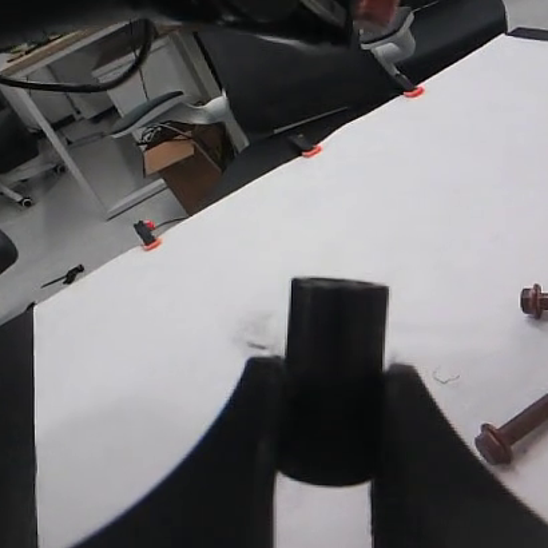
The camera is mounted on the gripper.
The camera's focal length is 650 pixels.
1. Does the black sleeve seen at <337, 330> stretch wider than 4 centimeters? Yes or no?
No.
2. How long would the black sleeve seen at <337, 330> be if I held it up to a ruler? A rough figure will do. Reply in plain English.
The longest visible dimension of the black sleeve seen at <337, 330> is 3 centimeters.
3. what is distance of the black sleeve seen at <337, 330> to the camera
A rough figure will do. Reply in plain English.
The camera sees the black sleeve seen at <337, 330> at a depth of 11 centimeters.
